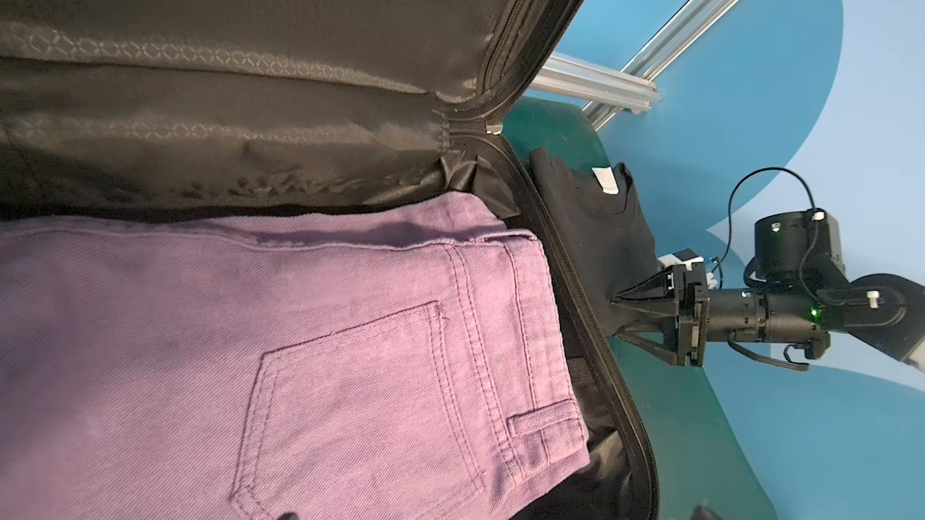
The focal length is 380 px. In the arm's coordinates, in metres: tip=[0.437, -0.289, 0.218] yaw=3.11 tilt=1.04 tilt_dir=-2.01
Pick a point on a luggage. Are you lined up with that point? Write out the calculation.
Luggage: at (188, 77)
Where the gripper would land if it went straight down: (337, 499)
Error right in the picture ~ -0.110 m
Error up in the picture ~ 0.168 m
Picture right, in the arm's axes = (cos(yaw), sin(yaw)) = (cos(3.11), sin(3.11)) = (-1.000, 0.032)
Picture up, in the arm's axes = (-sin(yaw), cos(yaw)) = (-0.032, -1.000)
Move = error right * picture right + error up * picture up = -0.110 * (-1.000, 0.032) + 0.168 * (-0.032, -1.000) = (0.105, -0.172) m
Target = tip + move = (0.437, -0.289) + (0.105, -0.172) = (0.542, -0.461) m
Length of the move = sqrt(0.105**2 + (-0.172)**2) = 0.202 m
Lined up (within 0.02 m)? 0.202 >= 0.02, so no
